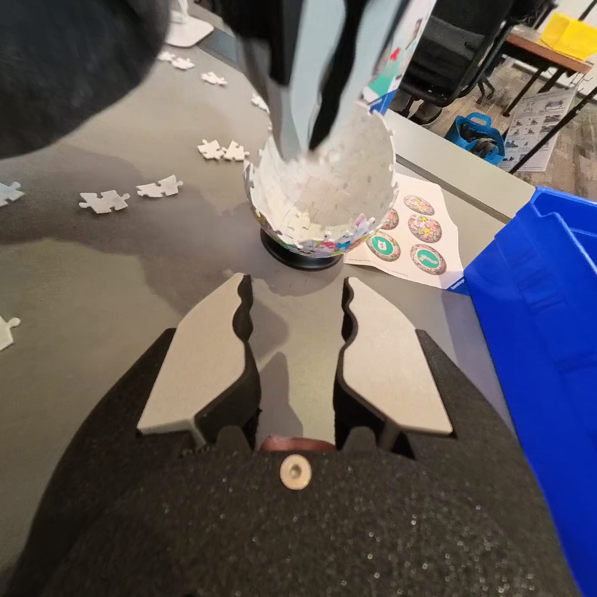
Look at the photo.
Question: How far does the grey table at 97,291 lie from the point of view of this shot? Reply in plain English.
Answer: Seen from the camera, the grey table at 97,291 lies at a depth of 19.3 centimeters.

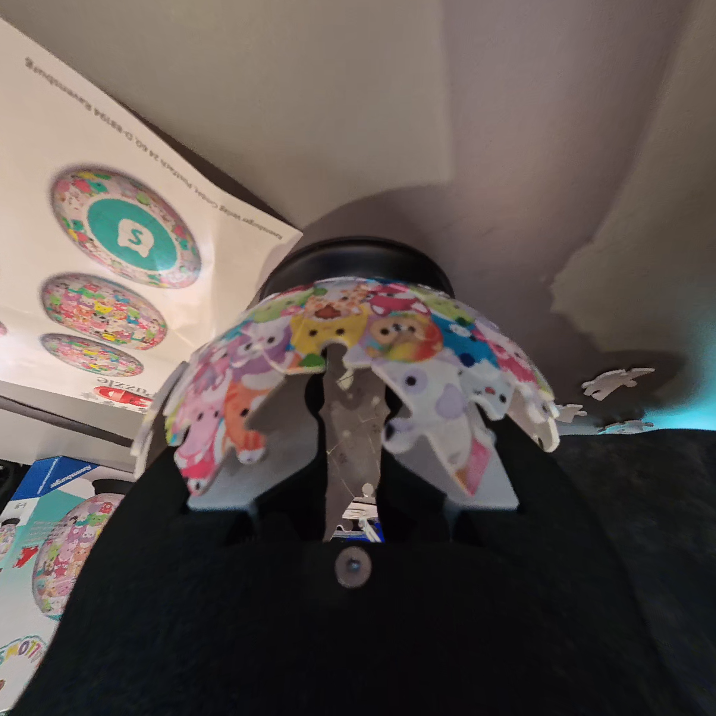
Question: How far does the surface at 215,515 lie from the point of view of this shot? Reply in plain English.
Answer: Seen from the camera, the surface at 215,515 lies at a depth of 6.0 centimeters.

